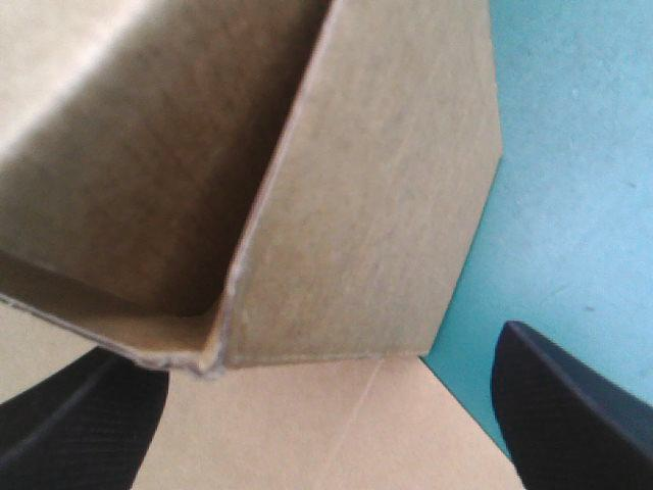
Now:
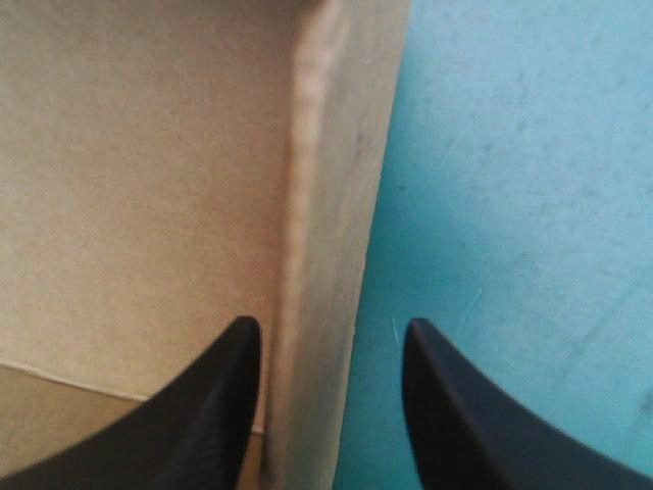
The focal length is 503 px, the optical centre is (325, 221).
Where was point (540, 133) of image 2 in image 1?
out of view
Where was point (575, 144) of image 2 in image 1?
out of view
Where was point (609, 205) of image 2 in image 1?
out of view
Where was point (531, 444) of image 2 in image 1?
on the gripper
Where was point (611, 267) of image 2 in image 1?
out of view
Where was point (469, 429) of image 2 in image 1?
on the gripper
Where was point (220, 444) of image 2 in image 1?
on the gripper
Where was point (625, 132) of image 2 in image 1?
out of view
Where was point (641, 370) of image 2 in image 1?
out of view
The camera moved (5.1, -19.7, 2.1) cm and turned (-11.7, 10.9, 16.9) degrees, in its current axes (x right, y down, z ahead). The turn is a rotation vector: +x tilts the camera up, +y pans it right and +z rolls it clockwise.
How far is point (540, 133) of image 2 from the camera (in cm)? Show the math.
Same point in image 1: out of view, so can't triangulate
Depth: about 18.5 cm
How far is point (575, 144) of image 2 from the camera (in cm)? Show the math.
Same point in image 1: out of view, so can't triangulate
Depth: about 18.3 cm
